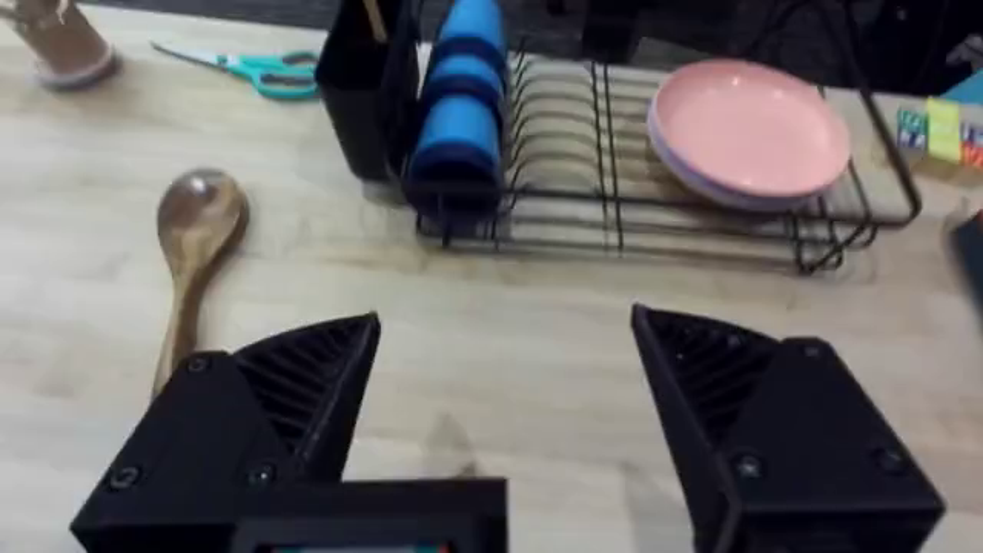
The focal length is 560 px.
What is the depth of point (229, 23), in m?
0.654
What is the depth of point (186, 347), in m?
0.417
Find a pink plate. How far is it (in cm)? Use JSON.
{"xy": [750, 131], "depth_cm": 54.8}
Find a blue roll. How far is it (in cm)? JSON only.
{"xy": [458, 86], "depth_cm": 47.0}
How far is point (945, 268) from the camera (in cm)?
51.0
